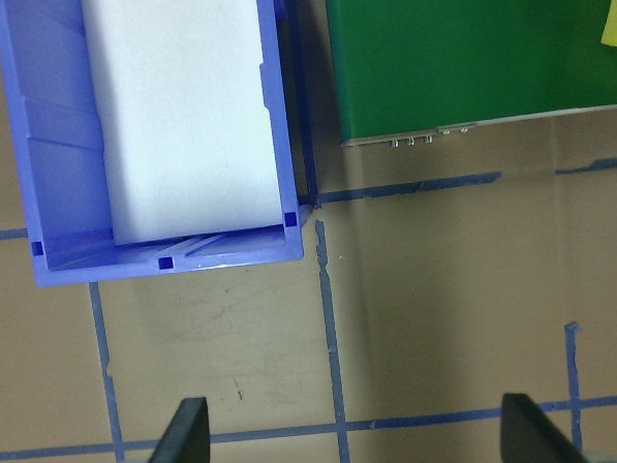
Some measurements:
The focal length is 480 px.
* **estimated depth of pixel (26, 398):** 52.0cm
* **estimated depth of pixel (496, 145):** 46.1cm
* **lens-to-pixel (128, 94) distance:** 45.2cm
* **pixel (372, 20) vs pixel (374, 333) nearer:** Pixel (372, 20)
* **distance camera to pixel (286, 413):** 50.2cm
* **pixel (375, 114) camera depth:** 39.6cm
